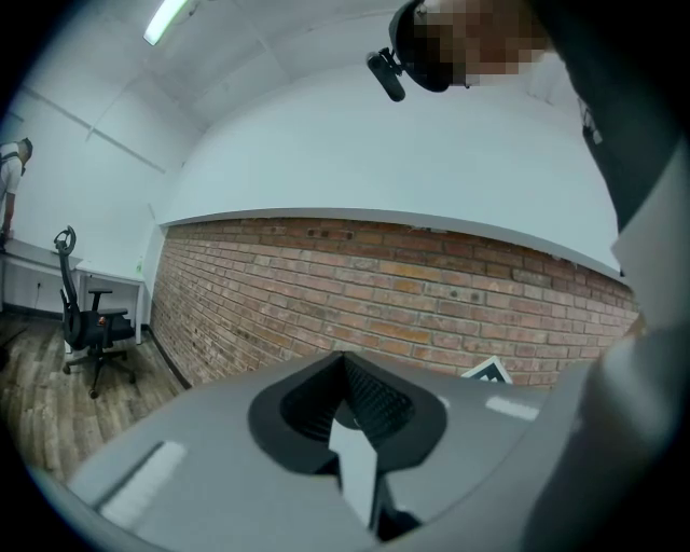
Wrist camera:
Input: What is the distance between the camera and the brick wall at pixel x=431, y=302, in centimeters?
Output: 54.9 cm
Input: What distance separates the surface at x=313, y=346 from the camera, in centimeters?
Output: 64.8 cm
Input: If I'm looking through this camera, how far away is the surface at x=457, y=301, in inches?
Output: 20.5 in
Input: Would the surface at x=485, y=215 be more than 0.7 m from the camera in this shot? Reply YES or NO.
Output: NO
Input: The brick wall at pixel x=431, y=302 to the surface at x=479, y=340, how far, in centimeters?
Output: 23.5 cm
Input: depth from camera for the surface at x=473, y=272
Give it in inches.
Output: 20.4 in
